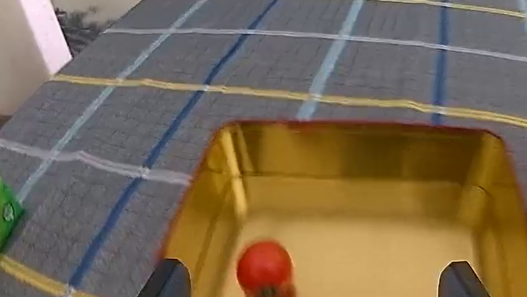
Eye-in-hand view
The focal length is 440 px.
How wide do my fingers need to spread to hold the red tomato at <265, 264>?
29mm
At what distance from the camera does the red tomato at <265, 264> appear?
218mm
